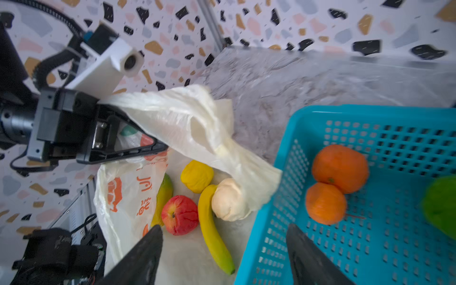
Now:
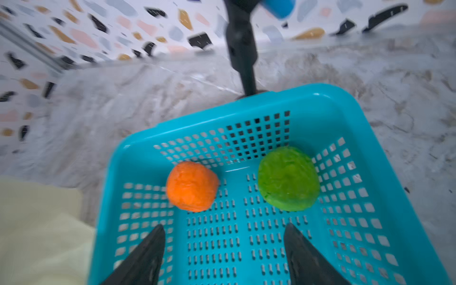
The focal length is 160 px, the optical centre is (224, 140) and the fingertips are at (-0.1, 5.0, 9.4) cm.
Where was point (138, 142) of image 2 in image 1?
[319, 112]
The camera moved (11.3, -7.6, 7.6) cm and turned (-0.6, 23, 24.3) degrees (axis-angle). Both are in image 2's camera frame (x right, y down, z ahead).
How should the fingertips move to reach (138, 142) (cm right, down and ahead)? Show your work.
Same point in image 1: (319, 112)
Lens distortion: small
Without the rotation = (319, 112) rotated by (0.6, -23, -24.3) degrees = (230, 94)
Shift in x = 230 - 138 = 92 px
Pixels from centre = 230 - 224 = 6 px
Depth = (focal length * move right - pixels from centre * move ahead) / shift = (160 * 11.3 - 6 * 7.6) / 92 = (1808 - 45.6) / 92 = 1762.4 / 92 = 19.2 cm
Right of the camera = (x - centre x) * depth / focal length = (138 - 224) * 19.2 / 160 = -10.3 cm
Down from the camera = (y - centre y) * depth / focal length = (142 - 140) * 19.2 / 160 = 0.2 cm
From the fingertips = (right, down, depth) - fingertips = (-10.3, 0.2, 19.2) - (-0.1, 5.0, 9.4) = (-10.2, -4.8, 9.8) cm
If I closed now, would that point be between the fingertips? no
